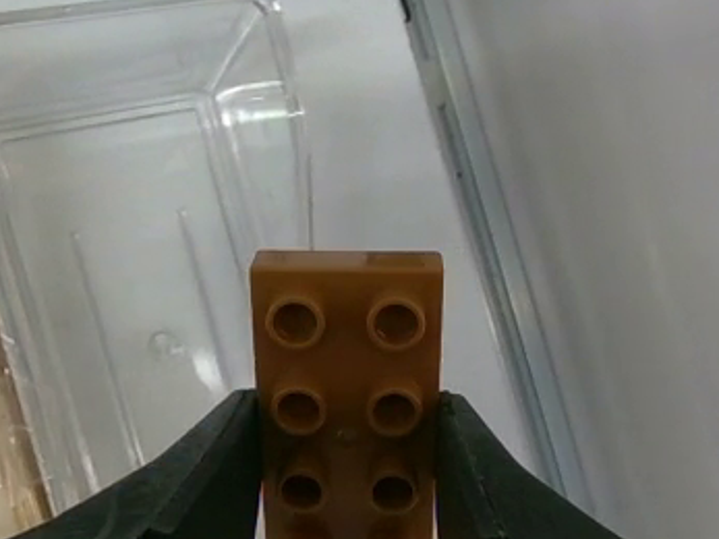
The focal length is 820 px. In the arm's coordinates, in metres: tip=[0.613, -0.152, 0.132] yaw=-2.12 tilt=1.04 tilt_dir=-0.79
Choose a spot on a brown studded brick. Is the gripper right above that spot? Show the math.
Brown studded brick: pixel (347, 376)
Spot straight below the gripper: (346, 411)
Gap right in the picture ≈ -0.005 m
Gap up in the picture ≈ 0.006 m
Picture right, in the arm's axes = (cos(yaw), sin(yaw)) = (cos(-2.12), sin(-2.12)) = (-0.522, -0.853)
Picture up, in the arm's axes = (-sin(yaw), cos(yaw)) = (0.853, -0.522)
Move = gap right × picture right + gap up × picture up = -0.005 × (-0.522, -0.853) + 0.006 × (0.853, -0.522) = (0.008, 0.001) m
Target = tip + move = (0.613, -0.152) + (0.008, 0.001) = (0.621, -0.151) m
Length of the move = √(0.008² + 0.001²) = 0.008 m
Lined up (within 0.02 m)? 0.008 < 0.02, so yes
